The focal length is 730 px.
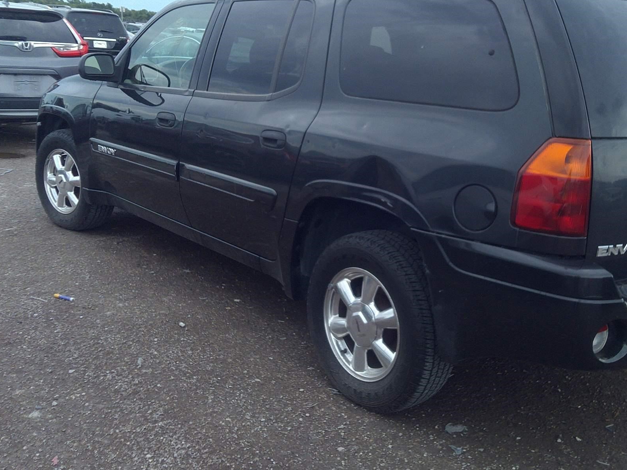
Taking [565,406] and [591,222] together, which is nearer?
[591,222]

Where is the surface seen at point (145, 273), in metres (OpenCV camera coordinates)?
(-1.13, 0.26, 5.09)

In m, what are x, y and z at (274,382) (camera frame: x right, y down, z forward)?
(-0.18, 0.71, 3.61)

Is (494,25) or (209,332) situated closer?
(494,25)

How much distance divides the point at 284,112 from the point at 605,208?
168 centimetres

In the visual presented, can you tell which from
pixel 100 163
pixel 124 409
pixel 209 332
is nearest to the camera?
pixel 124 409

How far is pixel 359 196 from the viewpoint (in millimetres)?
3154

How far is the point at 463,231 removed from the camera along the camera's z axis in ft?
9.03

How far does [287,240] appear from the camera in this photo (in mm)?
3661

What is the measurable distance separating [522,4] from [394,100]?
674 mm

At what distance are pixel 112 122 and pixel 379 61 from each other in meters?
2.45

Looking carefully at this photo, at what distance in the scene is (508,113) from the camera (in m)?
2.67

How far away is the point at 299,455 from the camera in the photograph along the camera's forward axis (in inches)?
119

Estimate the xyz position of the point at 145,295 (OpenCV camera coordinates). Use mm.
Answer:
(-1037, 372, 4688)

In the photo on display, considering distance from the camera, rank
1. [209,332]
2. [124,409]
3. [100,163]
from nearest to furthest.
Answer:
[124,409], [209,332], [100,163]

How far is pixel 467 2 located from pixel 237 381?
2053mm

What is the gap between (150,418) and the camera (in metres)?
3.27

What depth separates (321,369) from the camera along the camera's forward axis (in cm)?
365

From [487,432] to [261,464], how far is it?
1000 millimetres

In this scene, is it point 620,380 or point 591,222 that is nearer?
point 591,222

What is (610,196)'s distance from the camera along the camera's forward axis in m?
2.56

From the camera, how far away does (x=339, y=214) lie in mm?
3478

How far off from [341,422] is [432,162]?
4.07ft
